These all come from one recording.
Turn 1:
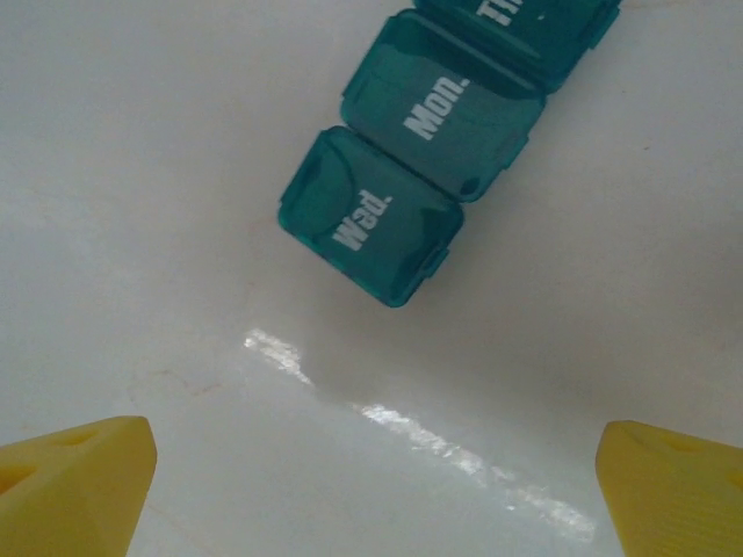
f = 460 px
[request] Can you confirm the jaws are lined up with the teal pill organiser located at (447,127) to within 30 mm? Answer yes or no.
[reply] no
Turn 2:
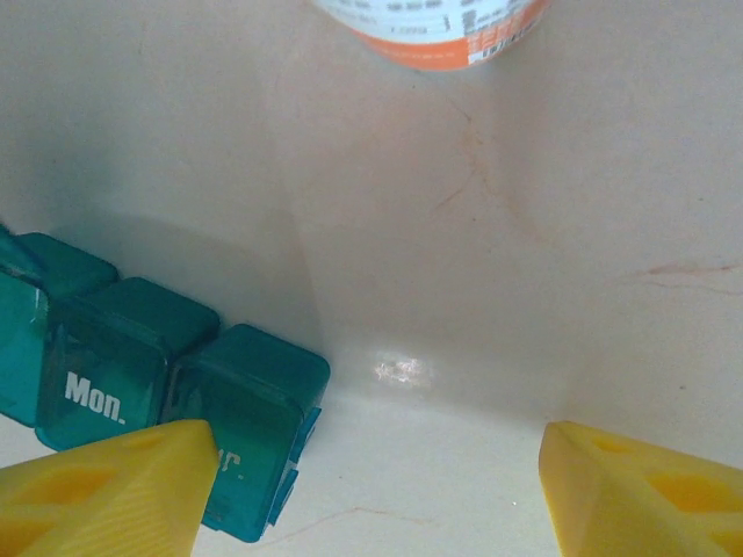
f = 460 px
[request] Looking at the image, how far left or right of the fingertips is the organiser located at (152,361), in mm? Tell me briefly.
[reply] 45 mm left, roughly.
